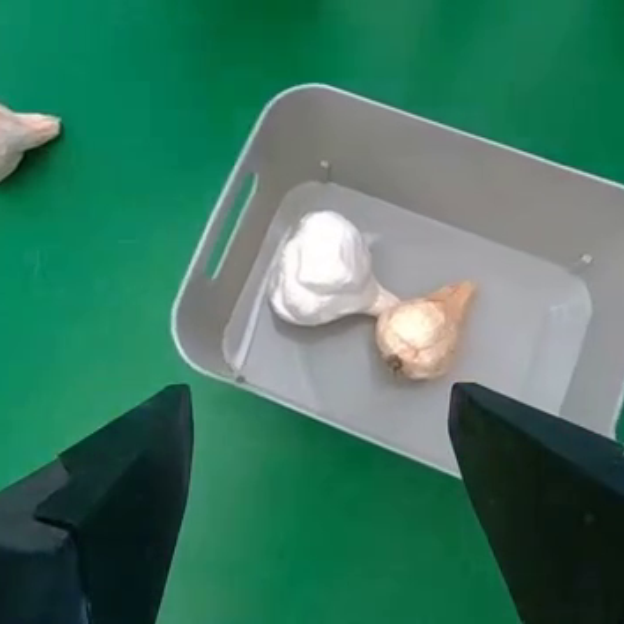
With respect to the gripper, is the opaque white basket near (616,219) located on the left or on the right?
Right.
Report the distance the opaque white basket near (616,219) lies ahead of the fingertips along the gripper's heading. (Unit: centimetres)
~15.7 cm.
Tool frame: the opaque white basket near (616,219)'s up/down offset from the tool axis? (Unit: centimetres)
Up by 1.1 cm.
